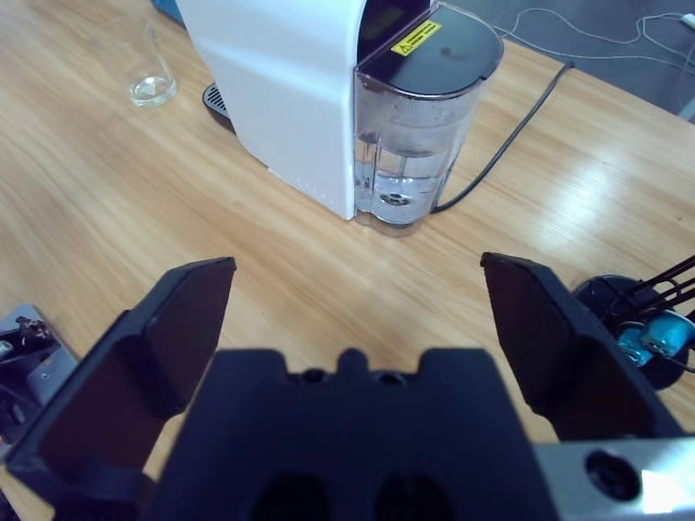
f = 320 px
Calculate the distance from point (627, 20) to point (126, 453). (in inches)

115.8

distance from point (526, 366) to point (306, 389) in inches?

2.7

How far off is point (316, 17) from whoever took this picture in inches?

7.7

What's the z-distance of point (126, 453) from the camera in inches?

2.6

